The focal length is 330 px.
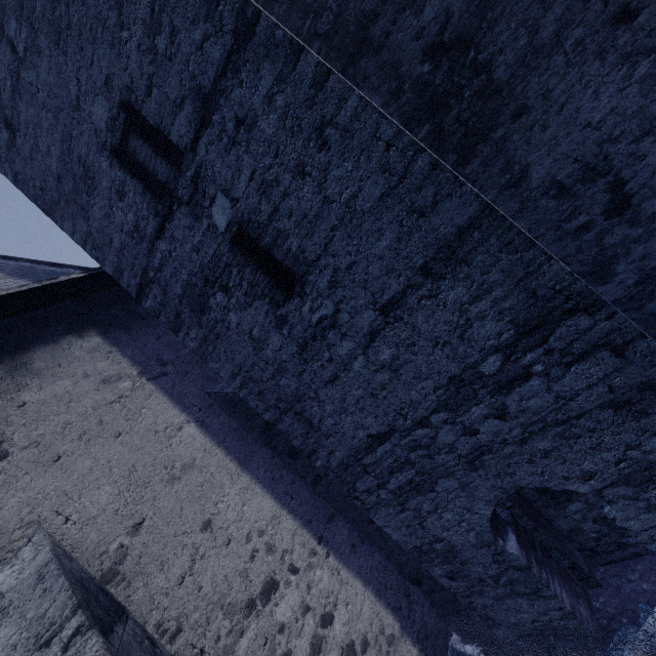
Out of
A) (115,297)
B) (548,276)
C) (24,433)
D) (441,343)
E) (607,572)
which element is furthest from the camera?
(115,297)

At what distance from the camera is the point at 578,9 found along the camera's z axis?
3512 mm

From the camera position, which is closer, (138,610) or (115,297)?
(138,610)

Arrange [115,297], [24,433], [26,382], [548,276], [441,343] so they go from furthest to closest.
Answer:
1. [115,297]
2. [26,382]
3. [24,433]
4. [441,343]
5. [548,276]

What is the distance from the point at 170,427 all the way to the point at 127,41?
4.12 m

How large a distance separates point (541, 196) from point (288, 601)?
19.1 ft

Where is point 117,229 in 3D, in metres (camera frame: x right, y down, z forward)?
(-2.53, -1.19, 3.94)

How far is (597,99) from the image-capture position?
372 centimetres

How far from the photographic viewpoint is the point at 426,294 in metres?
2.83

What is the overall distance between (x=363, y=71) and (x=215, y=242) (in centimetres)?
325

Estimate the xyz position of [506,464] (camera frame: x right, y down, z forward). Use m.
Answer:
(1.72, 1.32, 3.15)

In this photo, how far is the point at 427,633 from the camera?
4.46m

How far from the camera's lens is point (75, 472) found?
3400 mm

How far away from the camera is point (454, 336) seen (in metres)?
2.88

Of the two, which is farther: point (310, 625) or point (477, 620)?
point (477, 620)

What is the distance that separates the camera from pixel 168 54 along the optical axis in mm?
2906

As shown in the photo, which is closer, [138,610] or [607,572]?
[138,610]

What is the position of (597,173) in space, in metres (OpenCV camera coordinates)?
(3.24, -1.86, 3.96)

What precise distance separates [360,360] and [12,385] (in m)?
3.77

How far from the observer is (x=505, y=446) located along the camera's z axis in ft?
10.1

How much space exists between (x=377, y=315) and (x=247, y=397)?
2.10 m

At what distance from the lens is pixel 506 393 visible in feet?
9.49

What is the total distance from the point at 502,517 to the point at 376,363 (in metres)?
2.55
